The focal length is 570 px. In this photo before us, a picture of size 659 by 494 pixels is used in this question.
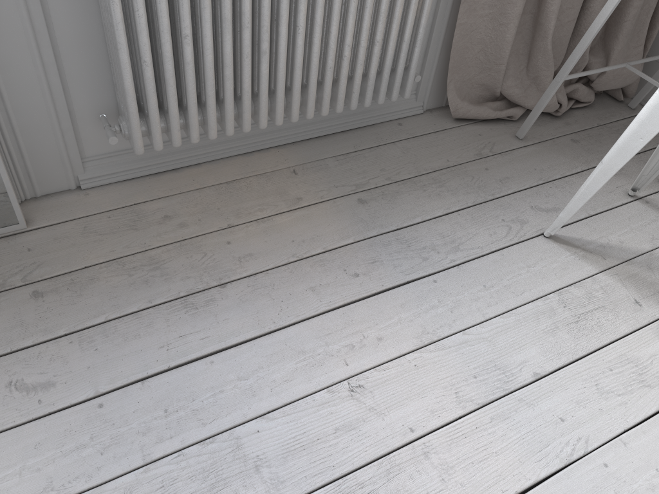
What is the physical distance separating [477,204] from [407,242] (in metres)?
0.29

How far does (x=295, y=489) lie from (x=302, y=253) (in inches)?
23.1

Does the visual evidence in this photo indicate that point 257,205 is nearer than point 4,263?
No

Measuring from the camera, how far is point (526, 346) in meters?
1.30

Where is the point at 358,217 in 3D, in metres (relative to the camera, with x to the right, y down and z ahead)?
(0.08, -0.08, 1.55)

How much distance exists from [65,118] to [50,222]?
0.26m

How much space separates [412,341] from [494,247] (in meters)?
0.41

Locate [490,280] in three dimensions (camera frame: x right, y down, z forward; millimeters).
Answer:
(404, 90, 1437)

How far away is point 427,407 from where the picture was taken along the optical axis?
3.83 feet

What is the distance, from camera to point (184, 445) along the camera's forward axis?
1.06m

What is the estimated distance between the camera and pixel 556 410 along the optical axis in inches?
47.1

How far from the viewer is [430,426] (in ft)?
3.74

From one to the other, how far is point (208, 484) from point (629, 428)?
0.86 metres

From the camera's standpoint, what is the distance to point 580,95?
2049mm

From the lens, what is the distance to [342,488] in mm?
1035

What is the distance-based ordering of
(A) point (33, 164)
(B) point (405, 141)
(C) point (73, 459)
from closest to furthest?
1. (C) point (73, 459)
2. (A) point (33, 164)
3. (B) point (405, 141)

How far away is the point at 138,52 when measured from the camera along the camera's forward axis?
4.21 ft

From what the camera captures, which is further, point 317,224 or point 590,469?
point 317,224

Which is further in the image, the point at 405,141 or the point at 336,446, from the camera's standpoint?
the point at 405,141

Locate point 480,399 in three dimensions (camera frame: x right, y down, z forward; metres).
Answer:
(0.32, 0.32, 1.19)

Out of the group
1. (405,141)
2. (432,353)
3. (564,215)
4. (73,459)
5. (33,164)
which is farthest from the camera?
(405,141)

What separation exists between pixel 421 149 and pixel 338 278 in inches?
24.7

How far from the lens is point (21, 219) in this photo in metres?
1.38
